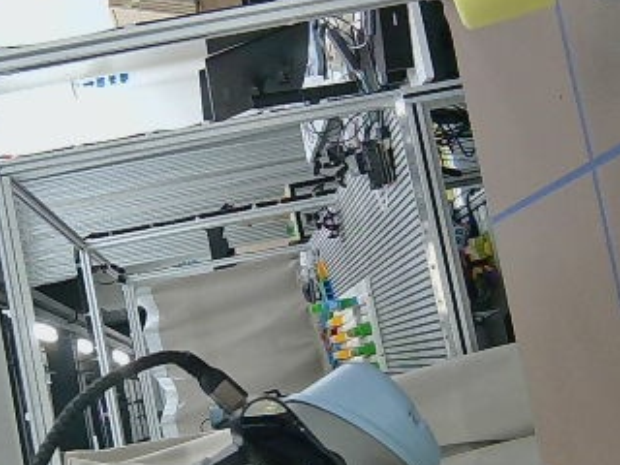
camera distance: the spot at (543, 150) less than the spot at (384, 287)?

Yes

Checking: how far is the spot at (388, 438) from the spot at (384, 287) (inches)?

About 88.0 inches

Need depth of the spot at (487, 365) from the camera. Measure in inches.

About 76.1 inches

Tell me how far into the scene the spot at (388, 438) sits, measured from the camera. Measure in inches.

About 18.5 inches

